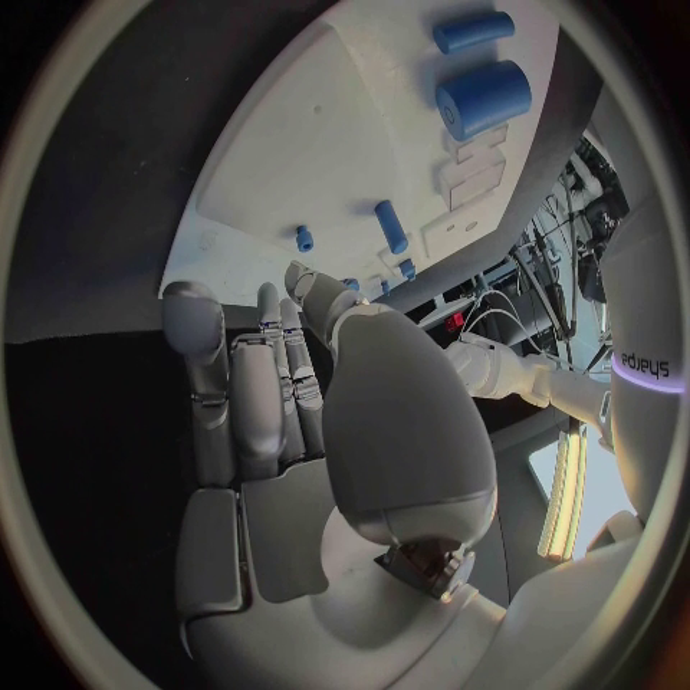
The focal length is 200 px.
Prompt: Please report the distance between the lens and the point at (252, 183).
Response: 9.5 centimeters

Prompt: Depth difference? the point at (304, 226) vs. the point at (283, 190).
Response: 3.6 centimeters

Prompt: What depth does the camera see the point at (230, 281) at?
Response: 18.6 centimeters

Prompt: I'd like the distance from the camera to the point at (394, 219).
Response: 14.5 centimeters

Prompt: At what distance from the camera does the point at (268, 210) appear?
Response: 12.0 centimeters

